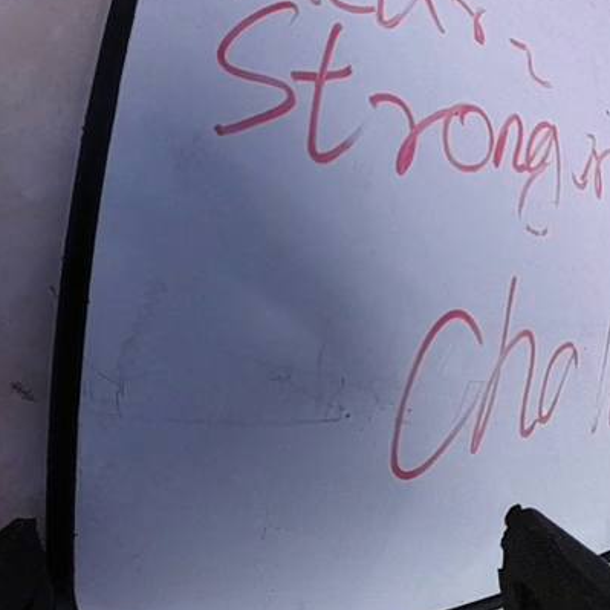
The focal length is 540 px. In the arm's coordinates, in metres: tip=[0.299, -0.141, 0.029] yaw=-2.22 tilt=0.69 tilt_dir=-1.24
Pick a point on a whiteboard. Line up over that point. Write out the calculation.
Whiteboard: at (421, 283)
Spot straight below the gripper: (237, 521)
Error right in the image: about 0.052 m
Error up in the image: about 0.054 m
Image right, in the arm's axes = (cos(yaw), sin(yaw)) = (cos(-2.22), sin(-2.22)) = (-0.605, -0.797)
Image up, in the arm's axes = (-sin(yaw), cos(yaw)) = (0.797, -0.605)
Move = error right * image right + error up * image up = 0.052 * (-0.605, -0.797) + 0.054 * (0.797, -0.605) = (0.012, -0.074) m
New position = tip + move = (0.299, -0.141) + (0.012, -0.074) = (0.311, -0.215) m
Length of the move = sqrt(0.012^2 + (-0.074)^2) = 0.075 m
Lined up before the move (within 0.02 m)? 0.075 >= 0.02, so no
